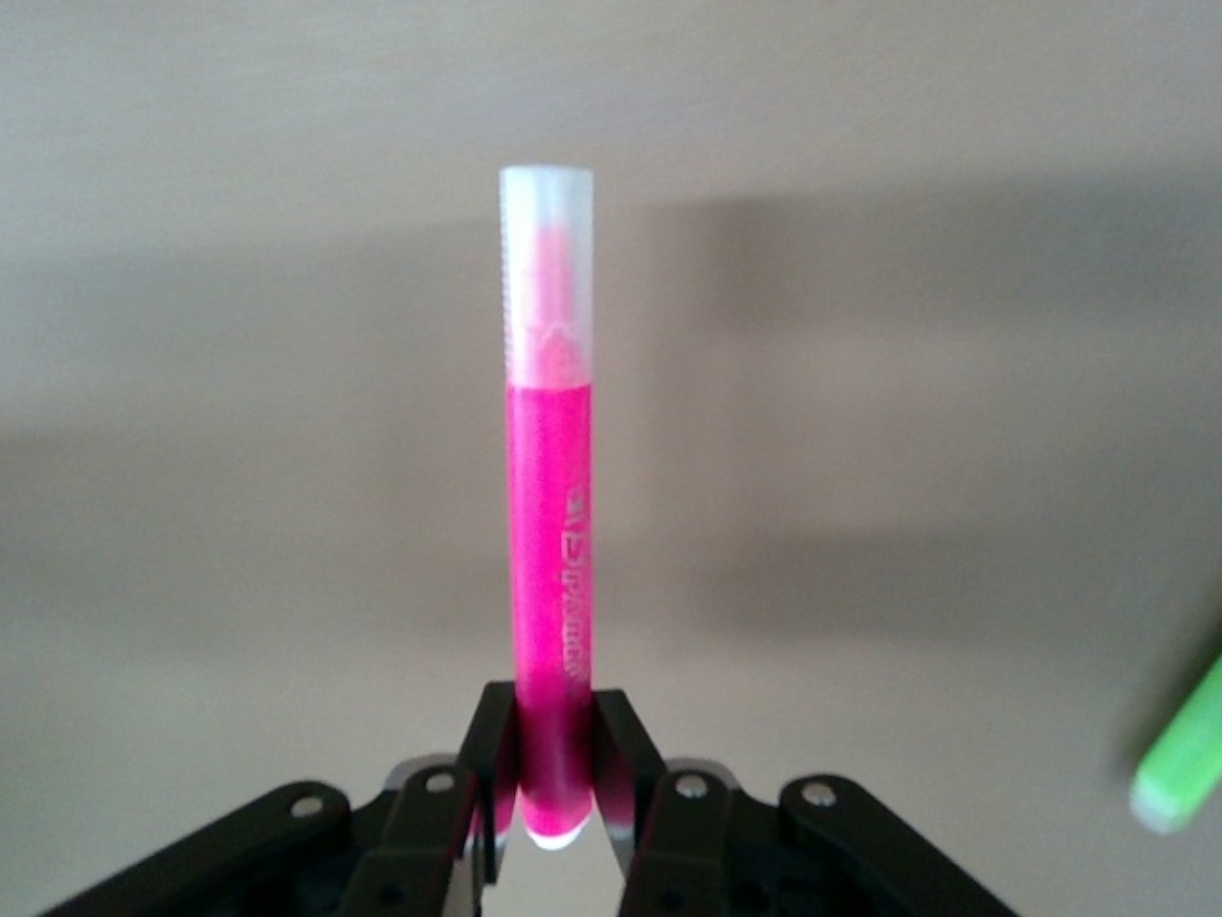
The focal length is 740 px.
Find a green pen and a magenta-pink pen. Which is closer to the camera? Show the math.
Green pen: at (1177, 778), depth ≈ 21.5 cm
Magenta-pink pen: at (545, 199), depth ≈ 11.2 cm
Compare the depths: 11.2 < 21.5
Answer: magenta-pink pen
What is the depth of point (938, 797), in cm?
24.4
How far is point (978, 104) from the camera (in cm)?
16.2
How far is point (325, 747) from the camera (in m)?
0.282
